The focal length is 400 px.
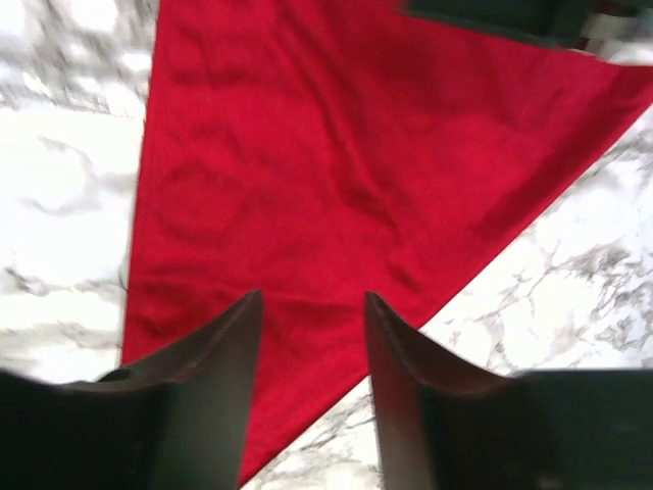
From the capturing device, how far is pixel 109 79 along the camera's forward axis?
21.5 cm

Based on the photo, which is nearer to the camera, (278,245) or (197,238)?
(197,238)

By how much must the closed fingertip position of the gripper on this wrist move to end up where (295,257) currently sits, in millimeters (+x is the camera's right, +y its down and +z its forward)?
(-17, -13, 128)

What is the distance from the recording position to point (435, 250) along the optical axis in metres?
0.326

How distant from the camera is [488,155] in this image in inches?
13.02

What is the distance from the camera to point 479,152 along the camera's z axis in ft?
1.069

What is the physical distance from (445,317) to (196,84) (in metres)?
0.264

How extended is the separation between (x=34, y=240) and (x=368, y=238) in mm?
208

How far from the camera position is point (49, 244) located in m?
0.218

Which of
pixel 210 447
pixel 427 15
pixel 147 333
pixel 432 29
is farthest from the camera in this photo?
pixel 432 29

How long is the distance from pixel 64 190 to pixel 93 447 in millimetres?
209

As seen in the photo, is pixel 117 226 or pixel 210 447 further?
pixel 117 226

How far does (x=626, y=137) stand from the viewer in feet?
1.327

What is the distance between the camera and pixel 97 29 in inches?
8.19

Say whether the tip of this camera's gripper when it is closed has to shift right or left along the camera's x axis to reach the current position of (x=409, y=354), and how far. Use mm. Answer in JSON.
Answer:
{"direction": "right", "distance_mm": 24}

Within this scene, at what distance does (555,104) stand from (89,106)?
0.362m

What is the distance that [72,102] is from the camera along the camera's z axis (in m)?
0.210

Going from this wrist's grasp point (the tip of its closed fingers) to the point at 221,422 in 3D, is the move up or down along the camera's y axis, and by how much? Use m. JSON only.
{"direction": "down", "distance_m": 0.023}

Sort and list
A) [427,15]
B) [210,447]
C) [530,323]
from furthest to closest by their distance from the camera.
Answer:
[530,323], [427,15], [210,447]

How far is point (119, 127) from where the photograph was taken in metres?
0.221

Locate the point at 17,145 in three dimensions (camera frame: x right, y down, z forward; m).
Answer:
(-0.161, -0.054, 0.204)

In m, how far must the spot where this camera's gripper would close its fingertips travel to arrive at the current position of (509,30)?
0.130

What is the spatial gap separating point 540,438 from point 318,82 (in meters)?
0.261

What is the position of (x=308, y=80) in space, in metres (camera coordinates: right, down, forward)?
(-0.013, -0.110, 0.258)

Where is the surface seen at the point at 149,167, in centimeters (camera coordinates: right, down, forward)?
(-10.4, -4.8, 23.0)

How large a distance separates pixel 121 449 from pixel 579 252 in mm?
453

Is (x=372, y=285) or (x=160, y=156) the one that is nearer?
(x=160, y=156)
